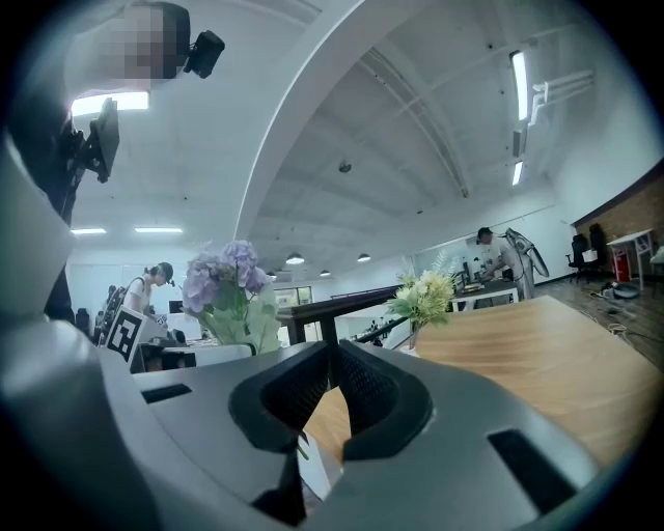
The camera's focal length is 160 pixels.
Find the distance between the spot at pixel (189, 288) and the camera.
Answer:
14.4cm.
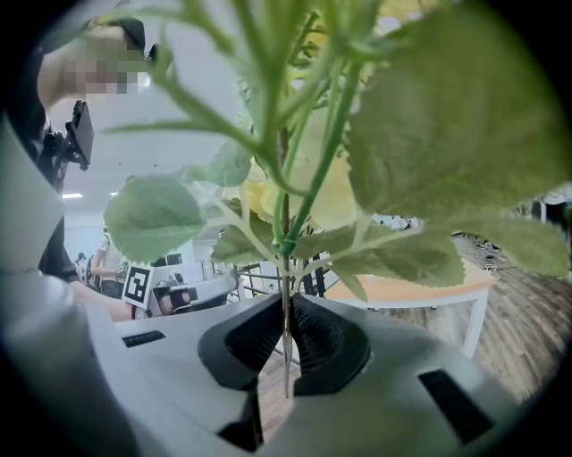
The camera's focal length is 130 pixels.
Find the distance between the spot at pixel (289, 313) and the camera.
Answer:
9.4cm.
